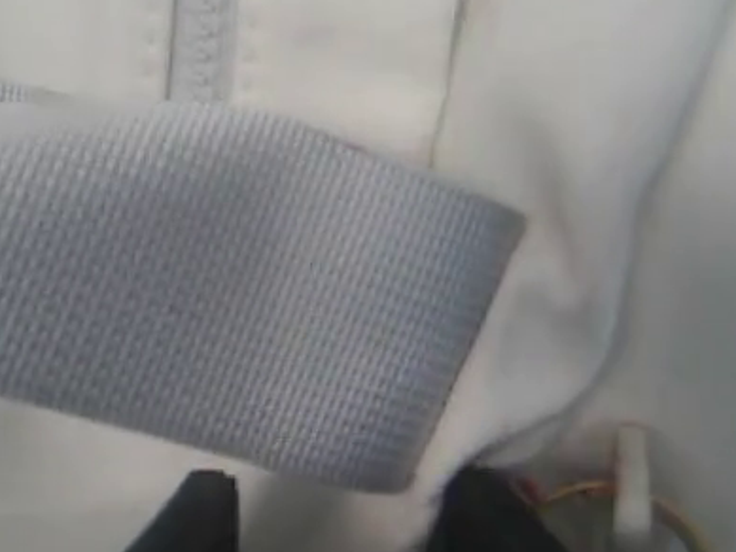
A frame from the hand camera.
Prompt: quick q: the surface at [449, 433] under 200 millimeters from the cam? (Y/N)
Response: Y

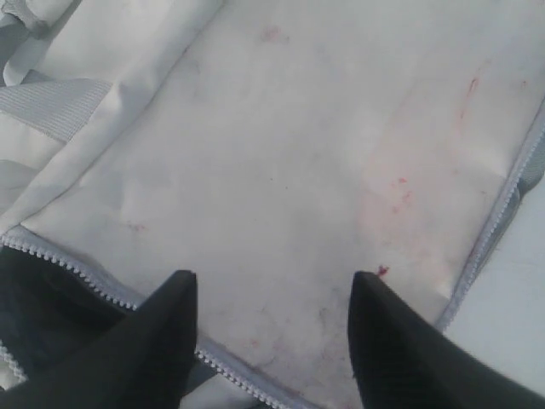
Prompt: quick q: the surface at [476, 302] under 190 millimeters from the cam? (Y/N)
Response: N

